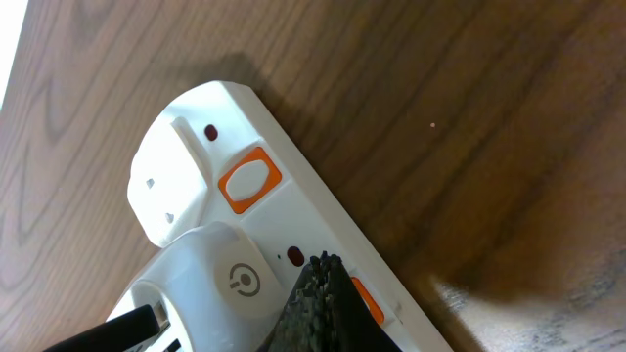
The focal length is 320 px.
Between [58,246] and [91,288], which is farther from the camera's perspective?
[58,246]

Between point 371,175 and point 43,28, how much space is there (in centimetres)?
27.9

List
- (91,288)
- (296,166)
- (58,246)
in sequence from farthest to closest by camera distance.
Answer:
(58,246)
(91,288)
(296,166)

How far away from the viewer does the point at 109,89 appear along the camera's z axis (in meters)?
0.196

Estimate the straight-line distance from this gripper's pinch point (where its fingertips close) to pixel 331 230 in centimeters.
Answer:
2.0

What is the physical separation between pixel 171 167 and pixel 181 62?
0.065 m

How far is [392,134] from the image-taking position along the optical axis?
105mm

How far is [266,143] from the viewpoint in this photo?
0.367 feet

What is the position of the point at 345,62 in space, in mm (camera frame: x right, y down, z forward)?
(13, -40, 112)

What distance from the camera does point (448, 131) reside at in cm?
9.6

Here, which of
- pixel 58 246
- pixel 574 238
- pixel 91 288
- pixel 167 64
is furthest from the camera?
pixel 58 246

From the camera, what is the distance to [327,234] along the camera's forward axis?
10.1 centimetres

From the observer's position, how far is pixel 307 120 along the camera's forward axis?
0.401 ft

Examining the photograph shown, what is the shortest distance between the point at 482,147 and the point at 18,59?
358 mm

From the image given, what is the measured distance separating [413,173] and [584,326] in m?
0.060

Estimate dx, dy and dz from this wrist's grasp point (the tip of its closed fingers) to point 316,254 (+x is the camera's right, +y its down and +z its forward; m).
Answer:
(0.002, -0.009, 0.006)

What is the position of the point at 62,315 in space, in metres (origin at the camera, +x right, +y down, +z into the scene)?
(-0.213, 0.121, 0.269)

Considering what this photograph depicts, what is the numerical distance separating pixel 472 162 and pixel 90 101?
0.761 feet

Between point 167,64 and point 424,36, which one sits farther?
point 167,64

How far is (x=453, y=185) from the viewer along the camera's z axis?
0.097m

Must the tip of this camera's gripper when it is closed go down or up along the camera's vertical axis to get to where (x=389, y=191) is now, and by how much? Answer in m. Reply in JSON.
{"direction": "up", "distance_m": 0.029}

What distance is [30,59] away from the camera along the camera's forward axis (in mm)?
255

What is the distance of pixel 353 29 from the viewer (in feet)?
0.358

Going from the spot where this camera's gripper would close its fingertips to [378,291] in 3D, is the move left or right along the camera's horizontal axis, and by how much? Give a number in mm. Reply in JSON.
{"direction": "right", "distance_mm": 21}

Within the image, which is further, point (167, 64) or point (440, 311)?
point (167, 64)

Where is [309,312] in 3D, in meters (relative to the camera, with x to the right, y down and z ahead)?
(0.000, 0.030, 0.069)
